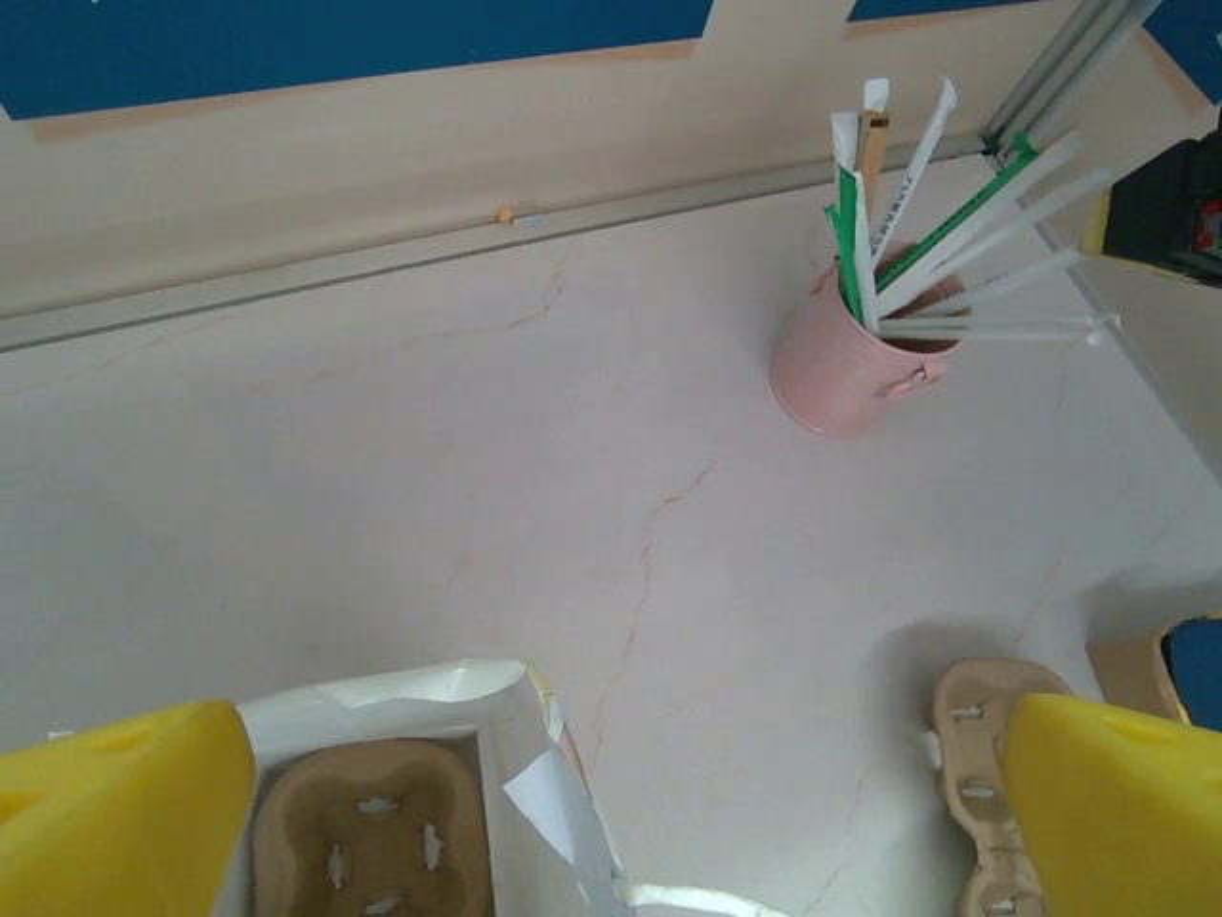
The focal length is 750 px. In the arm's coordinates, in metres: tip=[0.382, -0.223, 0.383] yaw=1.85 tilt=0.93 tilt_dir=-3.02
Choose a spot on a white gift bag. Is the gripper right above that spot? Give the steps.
White gift bag: at (411, 694)
Going straight down, the gripper lands at: (529, 793)
Error right in the image: about -0.033 m
Error up in the image: about 0.021 m
Image right, in the arm's axes = (cos(yaw), sin(yaw)) = (cos(1.85), sin(1.85)) = (-0.276, 0.961)
Image up, in the arm's axes = (-sin(yaw), cos(yaw)) = (-0.961, -0.276)
Move = error right * image right + error up * image up = -0.033 * (-0.276, 0.961) + 0.021 * (-0.961, -0.276) = (-0.011, -0.038) m
Target = tip + move = (0.382, -0.223) + (-0.011, -0.038) = (0.371, -0.261) m
Length of the move = sqrt((-0.011)^2 + (-0.038)^2) = 0.040 m
Lined up (within 0.02 m)? 0.040 >= 0.02, so no
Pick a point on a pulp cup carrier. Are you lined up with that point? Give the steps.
Pulp cup carrier: at (373, 831)
Going straight down, the gripper lands at: (529, 793)
Error right in the image: about -0.063 m
Error up in the image: about -0.008 m
Image right, in the arm's axes = (cos(yaw), sin(yaw)) = (cos(1.85), sin(1.85)) = (-0.276, 0.961)
Image up, in the arm's axes = (-sin(yaw), cos(yaw)) = (-0.961, -0.276)
Move = error right * image right + error up * image up = -0.063 * (-0.276, 0.961) + (-0.008) * (-0.961, -0.276) = (0.025, -0.058) m
Target = tip + move = (0.382, -0.223) + (0.025, -0.058) = (0.407, -0.281) m
Length of the move = sqrt(0.025^2 + (-0.058)^2) = 0.063 m
Lined up (within 0.02 m)? 0.063 >= 0.02, so no
